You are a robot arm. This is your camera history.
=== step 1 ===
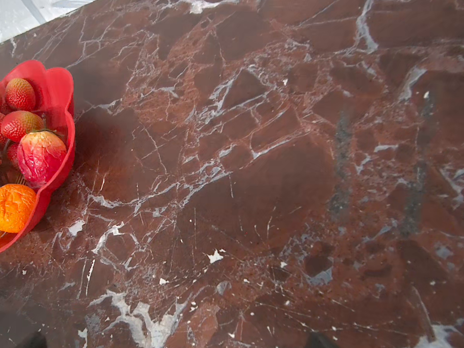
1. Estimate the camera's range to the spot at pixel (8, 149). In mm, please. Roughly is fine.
Approximately 266 mm.
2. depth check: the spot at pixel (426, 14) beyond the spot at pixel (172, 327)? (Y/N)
Y.
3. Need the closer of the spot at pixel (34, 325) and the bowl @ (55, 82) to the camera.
The spot at pixel (34, 325).
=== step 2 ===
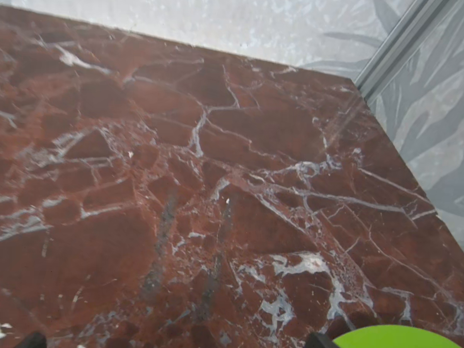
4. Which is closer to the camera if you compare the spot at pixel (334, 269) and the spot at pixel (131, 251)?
The spot at pixel (131, 251).
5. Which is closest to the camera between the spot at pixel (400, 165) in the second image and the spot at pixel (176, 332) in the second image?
The spot at pixel (176, 332) in the second image.
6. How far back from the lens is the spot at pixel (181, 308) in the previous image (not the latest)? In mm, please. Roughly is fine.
Approximately 202 mm.
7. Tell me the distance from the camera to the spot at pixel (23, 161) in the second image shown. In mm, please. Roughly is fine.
Approximately 194 mm.
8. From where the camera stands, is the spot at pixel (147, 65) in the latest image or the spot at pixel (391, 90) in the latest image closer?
The spot at pixel (147, 65) in the latest image.
